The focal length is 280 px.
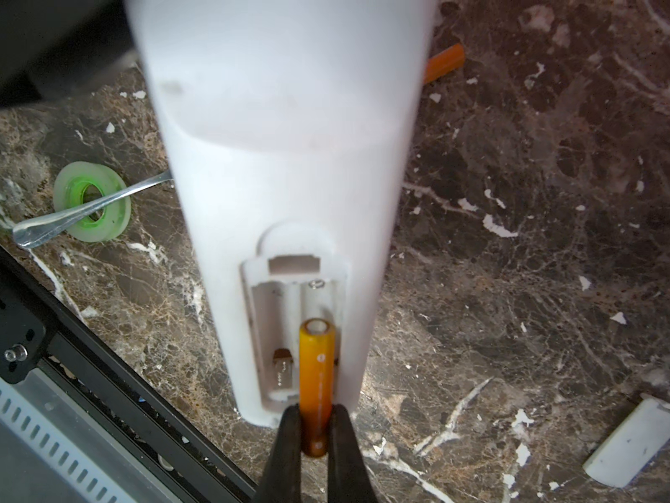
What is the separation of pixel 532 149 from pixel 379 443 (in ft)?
0.659

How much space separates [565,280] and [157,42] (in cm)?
21.7

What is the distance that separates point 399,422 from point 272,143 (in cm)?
20.4

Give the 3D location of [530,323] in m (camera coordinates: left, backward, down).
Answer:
(-0.119, -0.183, 0.042)

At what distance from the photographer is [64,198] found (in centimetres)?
17.9

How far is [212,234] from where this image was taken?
5.9cm

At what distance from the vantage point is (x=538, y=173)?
0.562ft

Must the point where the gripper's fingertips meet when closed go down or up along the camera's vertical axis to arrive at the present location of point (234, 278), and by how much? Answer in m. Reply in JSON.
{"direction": "up", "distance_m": 0.047}

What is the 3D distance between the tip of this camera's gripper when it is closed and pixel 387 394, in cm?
11.9

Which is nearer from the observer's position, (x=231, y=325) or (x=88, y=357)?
(x=231, y=325)

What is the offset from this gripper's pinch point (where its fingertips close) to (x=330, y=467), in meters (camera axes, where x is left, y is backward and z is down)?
(-0.008, 0.019, 0.000)

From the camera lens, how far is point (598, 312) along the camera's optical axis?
179mm

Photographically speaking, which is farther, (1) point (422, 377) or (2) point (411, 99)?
(1) point (422, 377)

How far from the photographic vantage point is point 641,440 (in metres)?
0.179

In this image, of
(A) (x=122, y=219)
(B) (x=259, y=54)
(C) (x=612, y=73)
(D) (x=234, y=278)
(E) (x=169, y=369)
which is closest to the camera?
(B) (x=259, y=54)

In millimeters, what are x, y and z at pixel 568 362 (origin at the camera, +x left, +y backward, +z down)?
(-143, -184, 64)

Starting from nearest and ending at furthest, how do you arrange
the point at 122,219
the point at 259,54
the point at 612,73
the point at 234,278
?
the point at 259,54 → the point at 234,278 → the point at 612,73 → the point at 122,219

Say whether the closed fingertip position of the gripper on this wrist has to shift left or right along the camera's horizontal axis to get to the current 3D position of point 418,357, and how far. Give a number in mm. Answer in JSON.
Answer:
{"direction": "right", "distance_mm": 63}

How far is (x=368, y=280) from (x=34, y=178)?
269mm

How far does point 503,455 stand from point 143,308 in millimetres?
273

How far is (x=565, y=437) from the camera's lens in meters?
0.191

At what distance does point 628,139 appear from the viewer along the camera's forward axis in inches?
6.54

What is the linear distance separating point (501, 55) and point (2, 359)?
407mm

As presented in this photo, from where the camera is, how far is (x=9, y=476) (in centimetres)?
22.8

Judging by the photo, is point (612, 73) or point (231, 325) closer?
point (231, 325)

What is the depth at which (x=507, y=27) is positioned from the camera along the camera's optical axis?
0.163m

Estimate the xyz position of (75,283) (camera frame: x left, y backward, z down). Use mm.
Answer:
(203, -202, 23)
